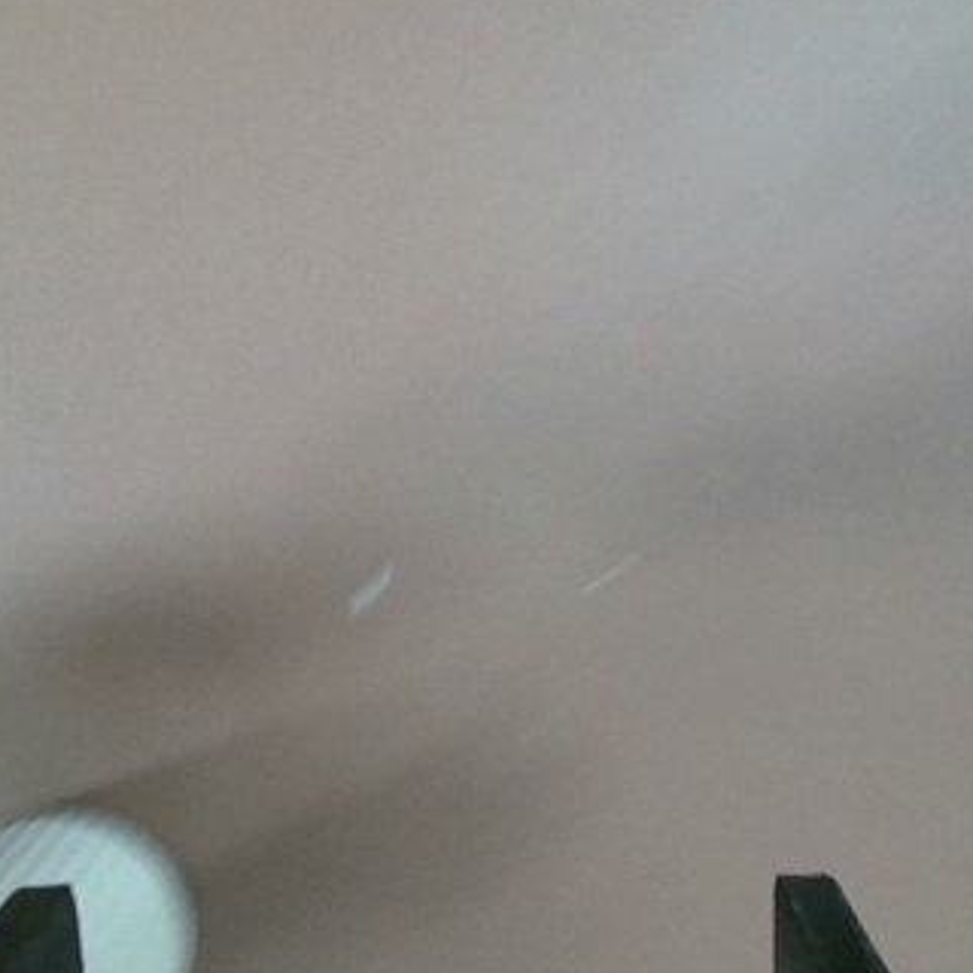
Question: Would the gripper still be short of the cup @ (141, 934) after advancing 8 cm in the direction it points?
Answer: Yes

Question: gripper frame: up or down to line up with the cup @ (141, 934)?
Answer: Down

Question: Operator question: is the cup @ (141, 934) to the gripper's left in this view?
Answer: Yes

